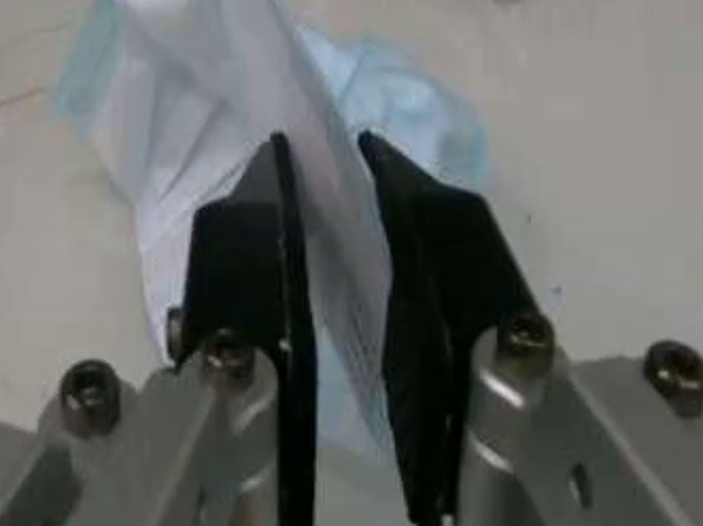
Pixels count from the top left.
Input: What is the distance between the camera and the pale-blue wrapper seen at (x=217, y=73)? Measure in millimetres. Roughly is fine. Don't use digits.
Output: one hundred fifty-five millimetres
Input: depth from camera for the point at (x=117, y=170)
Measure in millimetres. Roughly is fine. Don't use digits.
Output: one hundred seventy-six millimetres
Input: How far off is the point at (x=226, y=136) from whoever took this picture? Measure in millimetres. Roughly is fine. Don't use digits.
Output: one hundred sixty-two millimetres
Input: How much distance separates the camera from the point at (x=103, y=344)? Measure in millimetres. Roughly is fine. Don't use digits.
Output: one hundred sixty-seven millimetres
